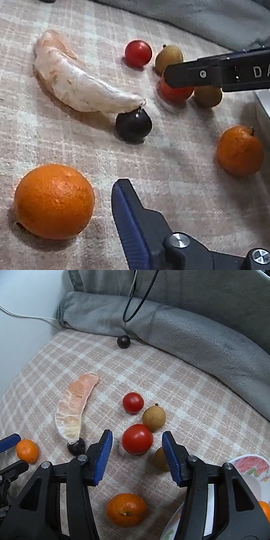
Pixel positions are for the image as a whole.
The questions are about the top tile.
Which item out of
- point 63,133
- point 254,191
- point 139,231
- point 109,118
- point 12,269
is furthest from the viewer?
point 254,191

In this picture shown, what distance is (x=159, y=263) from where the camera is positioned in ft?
0.251

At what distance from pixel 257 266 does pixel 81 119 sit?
144mm

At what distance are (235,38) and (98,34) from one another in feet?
0.786

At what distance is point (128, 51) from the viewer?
0.819ft

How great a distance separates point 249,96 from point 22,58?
0.266 meters

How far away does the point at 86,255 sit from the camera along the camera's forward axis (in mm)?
132

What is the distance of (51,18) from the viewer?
25.3cm

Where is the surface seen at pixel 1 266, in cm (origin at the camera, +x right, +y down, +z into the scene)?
(-5.4, 6.0, 10.8)

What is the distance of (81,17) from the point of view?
0.912 feet

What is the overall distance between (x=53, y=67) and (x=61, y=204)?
10.3 centimetres

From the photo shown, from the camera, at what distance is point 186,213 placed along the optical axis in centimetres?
17.7

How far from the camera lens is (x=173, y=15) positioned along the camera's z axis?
0.354 m

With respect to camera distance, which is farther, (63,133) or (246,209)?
(246,209)

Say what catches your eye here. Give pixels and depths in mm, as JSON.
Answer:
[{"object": "orange", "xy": [54, 201], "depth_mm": 111}]

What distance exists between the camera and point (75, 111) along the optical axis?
0.622 ft

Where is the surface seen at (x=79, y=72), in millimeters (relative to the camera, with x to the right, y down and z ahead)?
(-34, -39, 176)

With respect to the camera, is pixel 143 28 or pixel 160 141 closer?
pixel 160 141
